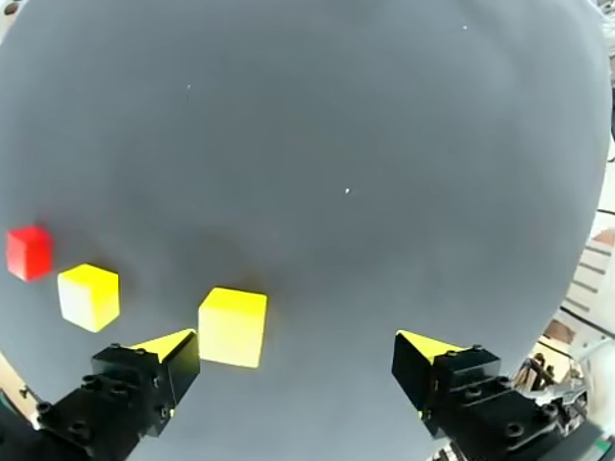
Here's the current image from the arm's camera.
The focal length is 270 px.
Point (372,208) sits 6 in from the camera.
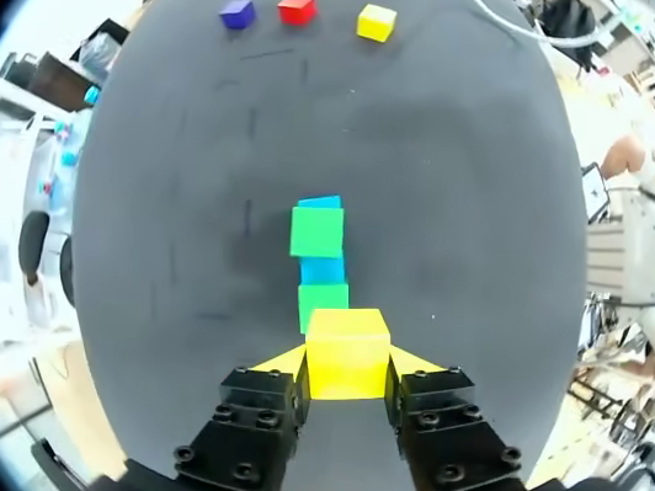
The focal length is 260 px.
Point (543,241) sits 8 in from the camera.
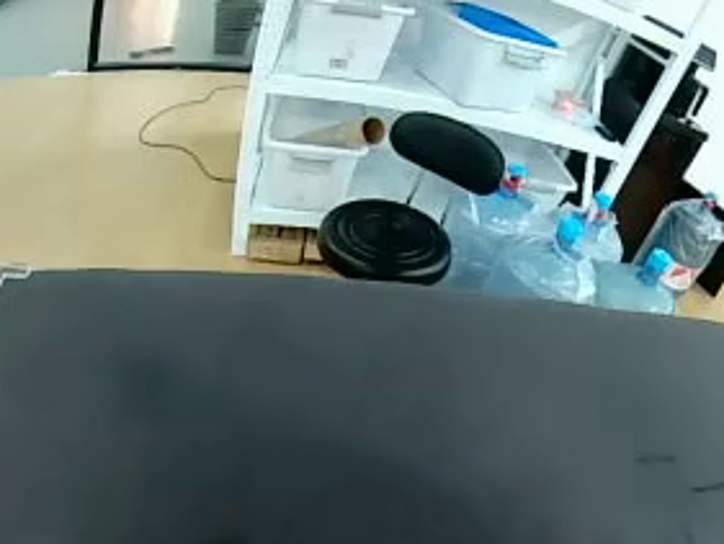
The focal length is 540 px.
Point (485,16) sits 59 in from the camera.
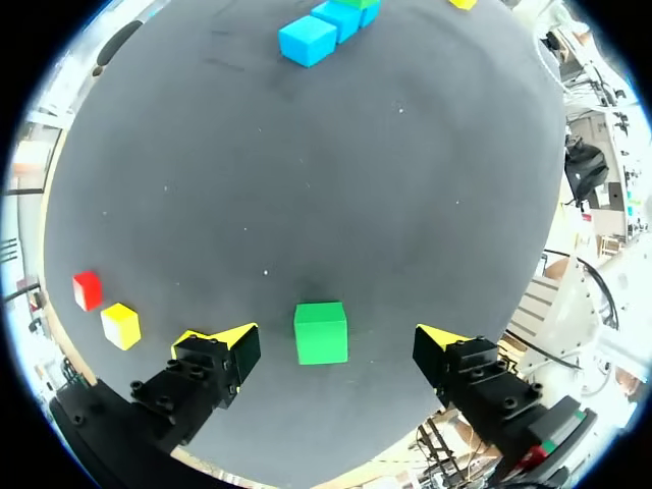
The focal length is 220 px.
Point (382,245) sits 6 in from the camera.
